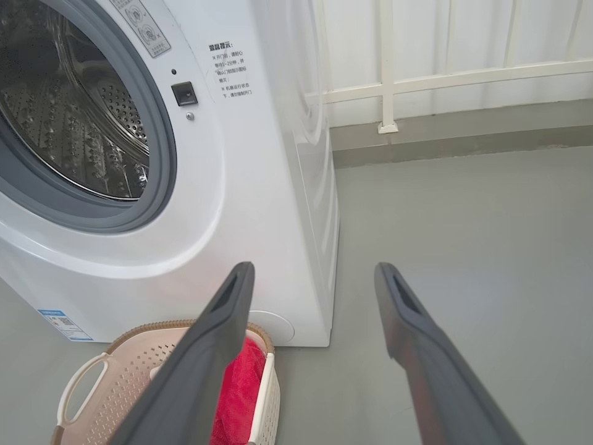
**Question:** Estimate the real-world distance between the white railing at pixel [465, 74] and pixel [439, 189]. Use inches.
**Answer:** 16.6in

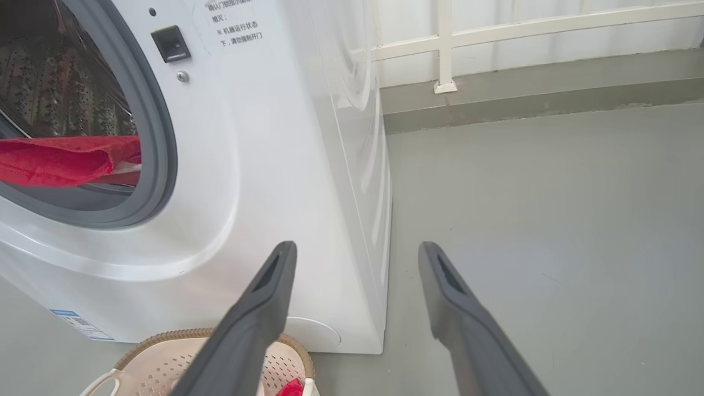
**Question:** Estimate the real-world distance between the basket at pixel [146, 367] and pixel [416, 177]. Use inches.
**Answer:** 26.4in

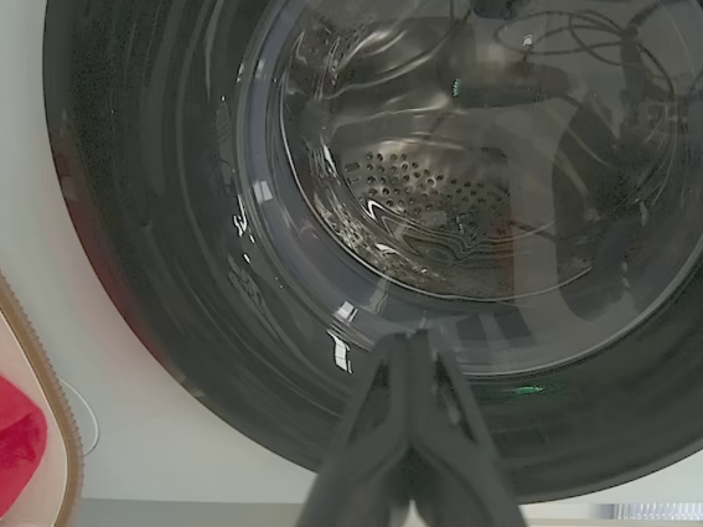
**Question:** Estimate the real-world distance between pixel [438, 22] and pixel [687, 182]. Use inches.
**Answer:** 6.7in

